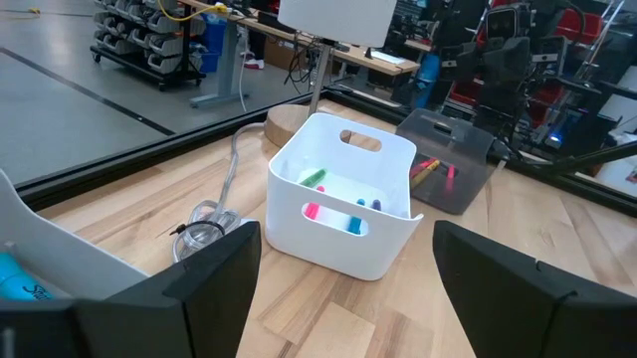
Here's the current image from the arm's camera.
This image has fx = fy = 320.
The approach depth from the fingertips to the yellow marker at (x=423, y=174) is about 32.6 centimeters.
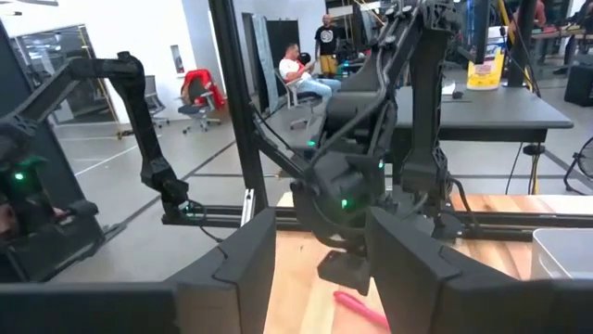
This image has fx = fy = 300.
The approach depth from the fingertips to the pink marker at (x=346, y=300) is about 28.1 centimeters.
